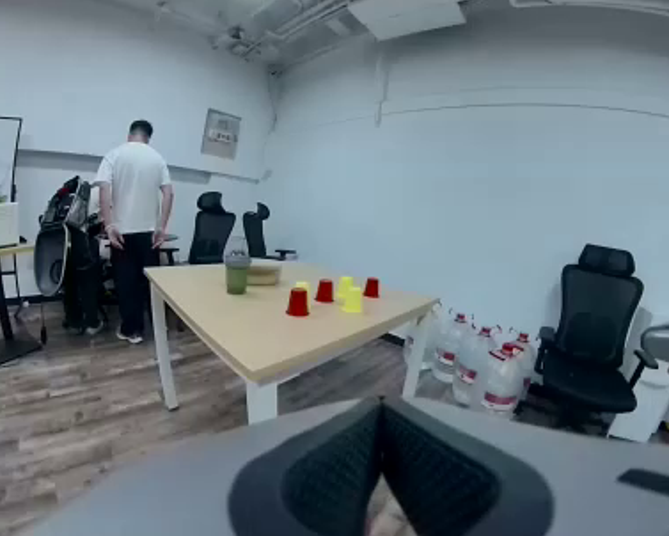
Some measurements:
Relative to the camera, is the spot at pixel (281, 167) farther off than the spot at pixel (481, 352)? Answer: Yes
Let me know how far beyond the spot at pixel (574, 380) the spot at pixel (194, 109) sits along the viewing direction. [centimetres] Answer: About 171 centimeters
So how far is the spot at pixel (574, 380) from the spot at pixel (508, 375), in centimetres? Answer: About 35 centimeters
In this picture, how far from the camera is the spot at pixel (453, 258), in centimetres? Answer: About 194 centimeters
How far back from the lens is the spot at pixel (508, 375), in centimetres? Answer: About 118 centimeters
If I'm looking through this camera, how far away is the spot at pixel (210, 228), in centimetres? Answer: About 251 centimeters
